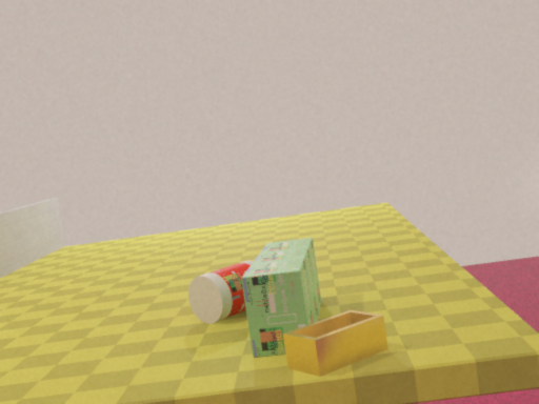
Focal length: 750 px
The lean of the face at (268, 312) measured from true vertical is 0 deg.
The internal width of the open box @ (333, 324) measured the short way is 32 mm.
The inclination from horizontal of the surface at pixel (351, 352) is 90 deg.
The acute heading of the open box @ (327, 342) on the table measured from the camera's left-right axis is 37 deg.
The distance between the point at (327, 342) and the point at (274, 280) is 87 mm.
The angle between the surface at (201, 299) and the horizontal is 90 deg.
